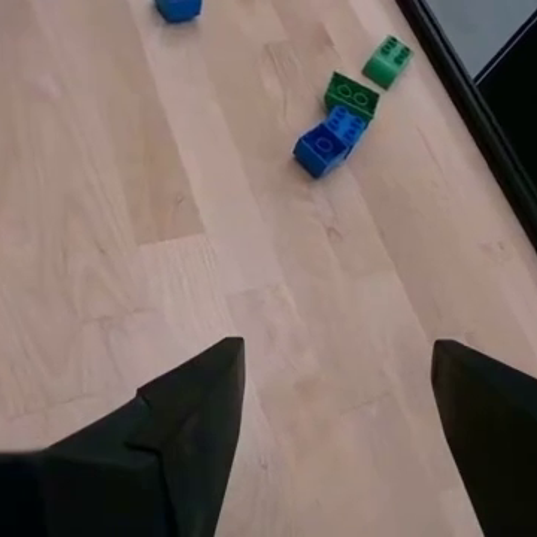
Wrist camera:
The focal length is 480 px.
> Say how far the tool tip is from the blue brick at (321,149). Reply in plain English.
I estimate 30.1 cm.
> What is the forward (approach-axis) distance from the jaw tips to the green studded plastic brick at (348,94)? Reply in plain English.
36.1 cm in the pointing direction.
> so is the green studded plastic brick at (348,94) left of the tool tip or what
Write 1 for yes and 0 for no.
0
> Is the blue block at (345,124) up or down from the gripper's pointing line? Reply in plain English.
To aim directly at the blue block at (345,124), the end effector must shift, in its own frame, up.
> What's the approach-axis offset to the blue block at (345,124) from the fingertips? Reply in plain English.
Close to 33.5 cm.
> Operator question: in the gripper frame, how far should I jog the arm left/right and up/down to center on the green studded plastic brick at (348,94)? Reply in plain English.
Go 3.2 cm to the right and 5.3 cm up.
